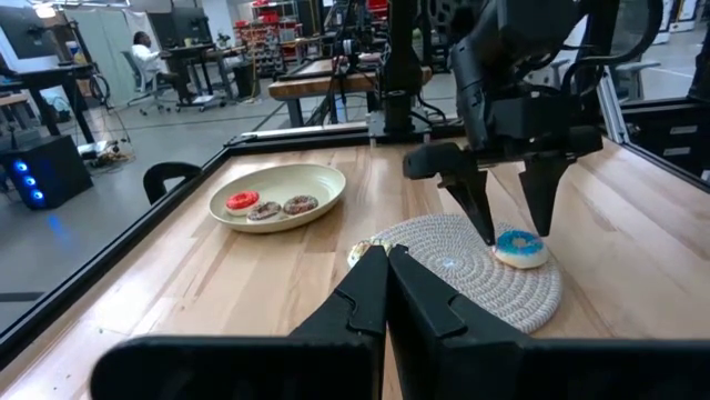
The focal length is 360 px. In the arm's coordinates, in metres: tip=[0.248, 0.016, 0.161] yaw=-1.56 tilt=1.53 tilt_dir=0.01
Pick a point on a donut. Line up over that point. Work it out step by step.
Donut: at (521, 250)
Going straight down, the gripper lands: below the picture
Error right in the picture ≈ 0.133 m
Error up in the picture ≈ 0.212 m
Picture right, in the arm's axes = (cos(yaw), sin(yaw)) = (cos(-1.56), sin(-1.56)) = (0.011, -1.000)
Picture up, in the arm's axes = (-sin(yaw), cos(yaw)) = (1.000, 0.011)
Move = error right × picture right + error up × picture up = 0.133 × (0.011, -1.000) + 0.212 × (1.000, 0.011) = (0.213, -0.131) m
Target = tip + move = (0.248, 0.016) + (0.213, -0.131) = (0.461, -0.115) m
Length of the move = √(0.213² + (-0.131)²) = 0.250 m
Lined up already (within 0.02 m)? 0.250 ≥ 0.02, so no
